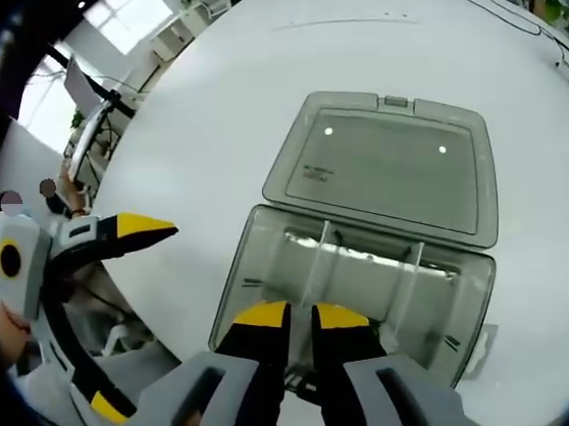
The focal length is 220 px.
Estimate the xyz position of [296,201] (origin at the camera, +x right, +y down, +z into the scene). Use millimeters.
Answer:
(8, -8, 151)

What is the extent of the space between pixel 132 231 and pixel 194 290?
107 millimetres

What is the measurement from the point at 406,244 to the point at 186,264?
0.215 meters

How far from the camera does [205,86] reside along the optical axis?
339mm

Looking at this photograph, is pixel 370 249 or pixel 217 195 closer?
pixel 370 249

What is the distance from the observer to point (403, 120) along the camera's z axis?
14.5 centimetres

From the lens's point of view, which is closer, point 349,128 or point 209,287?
point 349,128

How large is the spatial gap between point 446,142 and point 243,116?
23.0cm

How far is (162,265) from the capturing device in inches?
9.34

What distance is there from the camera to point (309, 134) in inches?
6.74

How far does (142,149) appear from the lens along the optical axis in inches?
14.66

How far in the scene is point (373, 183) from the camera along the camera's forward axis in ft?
0.453

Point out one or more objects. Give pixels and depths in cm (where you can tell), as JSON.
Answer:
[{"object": "open plastic box", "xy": [241, 264], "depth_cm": 14.1}, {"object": "clear divider", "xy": [317, 258]}]

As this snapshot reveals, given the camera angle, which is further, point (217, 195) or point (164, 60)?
point (164, 60)

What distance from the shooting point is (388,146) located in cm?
14.4

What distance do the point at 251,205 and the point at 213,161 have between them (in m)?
0.090

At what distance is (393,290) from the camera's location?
0.132m

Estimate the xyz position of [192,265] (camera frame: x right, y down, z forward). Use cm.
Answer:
(-10.1, 5.7, 21.5)
